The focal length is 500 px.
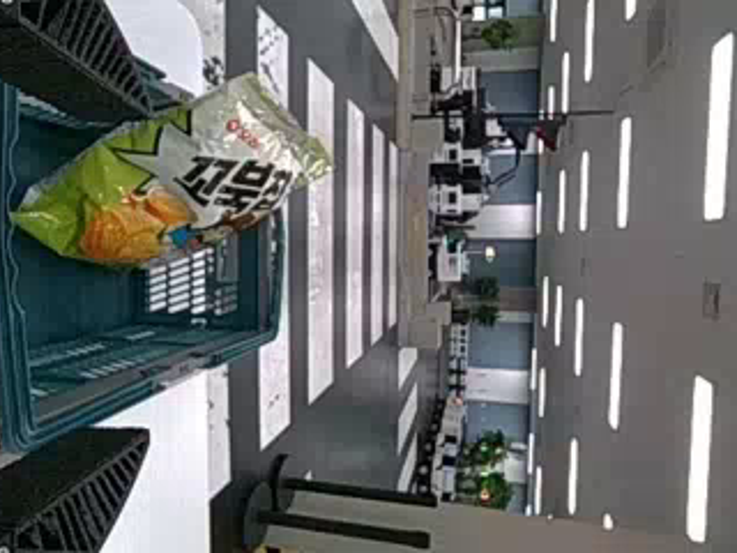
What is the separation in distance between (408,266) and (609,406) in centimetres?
308.9

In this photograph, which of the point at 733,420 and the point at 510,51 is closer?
the point at 733,420

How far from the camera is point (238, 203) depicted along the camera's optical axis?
400mm

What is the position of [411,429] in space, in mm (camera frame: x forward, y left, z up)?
(8293, -691, -2531)

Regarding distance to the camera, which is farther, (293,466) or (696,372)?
(696,372)

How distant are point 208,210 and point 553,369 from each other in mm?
11217

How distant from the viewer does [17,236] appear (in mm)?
371

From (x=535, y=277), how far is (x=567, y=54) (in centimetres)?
565.4

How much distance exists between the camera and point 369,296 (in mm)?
4967

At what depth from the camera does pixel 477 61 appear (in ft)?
43.060

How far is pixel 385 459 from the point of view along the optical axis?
617.4 centimetres

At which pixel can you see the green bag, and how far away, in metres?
(190, 183), 0.364 metres

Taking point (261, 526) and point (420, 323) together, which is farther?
point (420, 323)

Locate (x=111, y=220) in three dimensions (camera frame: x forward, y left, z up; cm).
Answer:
(36.9, 19.6, 4.3)

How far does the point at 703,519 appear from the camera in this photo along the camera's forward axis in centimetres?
367.5

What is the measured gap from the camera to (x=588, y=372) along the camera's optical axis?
7570 mm

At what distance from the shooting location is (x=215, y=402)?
211.3 centimetres

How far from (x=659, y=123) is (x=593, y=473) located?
4.703 m
